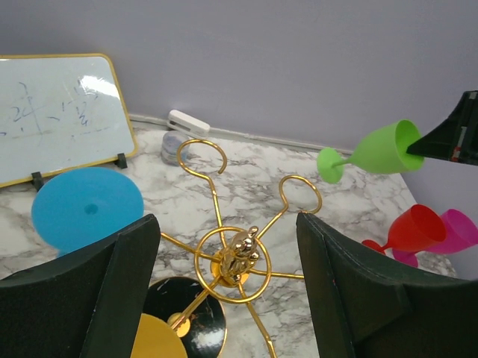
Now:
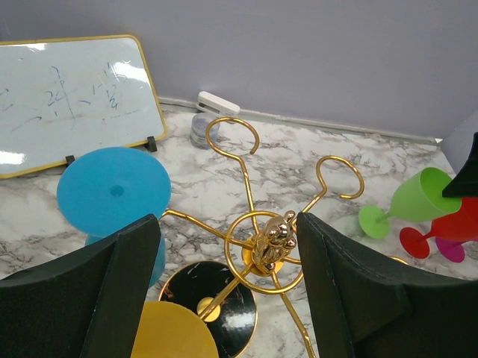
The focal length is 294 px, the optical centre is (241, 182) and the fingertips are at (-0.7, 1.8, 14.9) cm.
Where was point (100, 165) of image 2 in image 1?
[74, 184]
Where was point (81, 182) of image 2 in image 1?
[55, 200]
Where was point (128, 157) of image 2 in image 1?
[101, 177]
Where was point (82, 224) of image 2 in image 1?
[55, 240]
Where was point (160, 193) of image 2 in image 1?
[134, 210]
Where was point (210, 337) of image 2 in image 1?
[183, 349]
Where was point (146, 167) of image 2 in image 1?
[118, 186]
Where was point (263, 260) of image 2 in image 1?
[230, 272]
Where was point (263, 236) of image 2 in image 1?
[229, 249]
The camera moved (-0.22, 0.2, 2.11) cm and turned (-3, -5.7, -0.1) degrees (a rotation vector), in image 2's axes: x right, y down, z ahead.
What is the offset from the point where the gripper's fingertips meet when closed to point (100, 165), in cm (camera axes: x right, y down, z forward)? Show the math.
Same point in image 1: (74, 184)
Lens distortion: small, but the point shifts too little to triangulate reliably
Estimated depth ~ 21.0 cm
Right of the camera ~ -10.2 cm
Down from the camera ~ -1.3 cm
Offset = (right, down, depth) - fingertips = (-10.2, -1.3, 21.0) - (-0.7, 1.8, 14.9) = (-9.5, -3.1, 6.1) cm
Would the fingertips close on that exact spot? no
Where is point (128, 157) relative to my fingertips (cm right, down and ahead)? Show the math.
Same point in image 1: (101, 177)
Lens distortion: small
Without the rotation = (101, 177) rotated by (3, 5.7, 0.1) degrees = (135, 162)
Parallax in x = 135 - 128 = 7 px, too small to triangulate
Estimated depth ~ 21.8 cm
Right of the camera = (x - centre x) * depth / focal length = (128 - 241) * 21.8 / 294 = -8.4 cm
Down from the camera = (y - centre y) * depth / focal length = (157 - 182) * 21.8 / 294 = -1.9 cm
Offset = (right, down, depth) - fingertips = (-8.4, -1.9, 21.8) - (-0.7, 1.8, 14.9) = (-7.7, -3.7, 6.9) cm
Would the fingertips close on that exact spot? no
